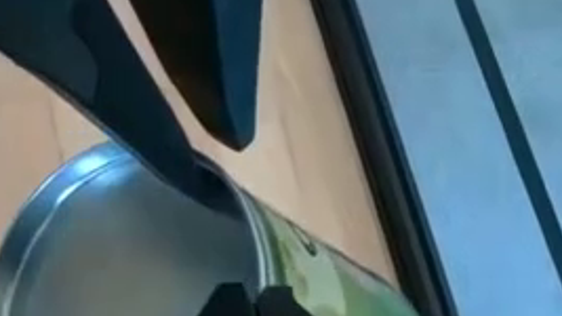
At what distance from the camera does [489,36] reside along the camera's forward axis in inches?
76.03

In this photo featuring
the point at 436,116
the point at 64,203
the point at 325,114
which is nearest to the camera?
the point at 64,203

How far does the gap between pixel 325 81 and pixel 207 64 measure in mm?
343

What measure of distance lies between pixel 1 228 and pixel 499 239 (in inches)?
60.03

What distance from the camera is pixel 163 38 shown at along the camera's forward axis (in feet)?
0.42

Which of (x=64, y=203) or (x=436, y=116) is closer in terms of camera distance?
(x=64, y=203)

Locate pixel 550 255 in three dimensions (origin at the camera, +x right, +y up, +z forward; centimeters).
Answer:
(64.3, -24.2, 176.0)

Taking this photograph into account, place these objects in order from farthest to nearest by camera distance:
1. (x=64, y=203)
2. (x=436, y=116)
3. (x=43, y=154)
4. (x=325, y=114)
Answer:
(x=436, y=116), (x=325, y=114), (x=43, y=154), (x=64, y=203)

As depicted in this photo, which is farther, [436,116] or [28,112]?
[436,116]

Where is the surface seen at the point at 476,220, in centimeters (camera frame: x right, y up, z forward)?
(44.7, -14.8, 167.4)

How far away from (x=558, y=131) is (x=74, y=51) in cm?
199.3

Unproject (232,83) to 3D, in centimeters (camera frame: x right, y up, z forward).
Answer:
(-0.9, 1.3, 12.2)

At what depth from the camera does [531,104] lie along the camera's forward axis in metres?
1.92

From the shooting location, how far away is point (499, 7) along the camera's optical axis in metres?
2.00

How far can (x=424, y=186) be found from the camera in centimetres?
162.5

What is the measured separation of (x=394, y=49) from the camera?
5.677 feet

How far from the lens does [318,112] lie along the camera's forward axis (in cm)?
44.9

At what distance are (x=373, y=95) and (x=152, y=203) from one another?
33.5cm

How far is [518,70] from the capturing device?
1.94m

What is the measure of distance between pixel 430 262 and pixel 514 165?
4.772 ft

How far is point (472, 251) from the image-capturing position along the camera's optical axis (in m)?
1.63

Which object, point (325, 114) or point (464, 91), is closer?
point (325, 114)

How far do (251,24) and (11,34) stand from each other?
0.146ft
